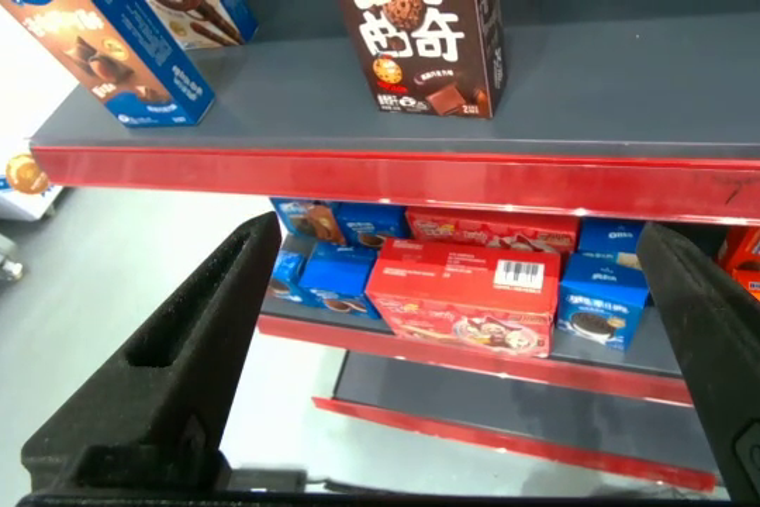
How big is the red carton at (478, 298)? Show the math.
Actual size ≈ 23.7 cm
Opposite edges: (368, 288), (555, 306)
Apparent size = √((555 − 368)² + (306 − 288)²) = 188 px
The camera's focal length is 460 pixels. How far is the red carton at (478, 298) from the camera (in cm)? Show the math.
Distance from the camera = focal length × actual size / apparent size = 460 × 23.7 / 188 = 58.0 cm
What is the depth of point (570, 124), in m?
0.300
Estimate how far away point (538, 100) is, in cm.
31.9
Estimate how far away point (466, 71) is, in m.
0.296
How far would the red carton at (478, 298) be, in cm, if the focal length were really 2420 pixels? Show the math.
Distance from the camera = focal length × actual size / apparent size = 2420 × 23.7 / 188 = 305.1 cm
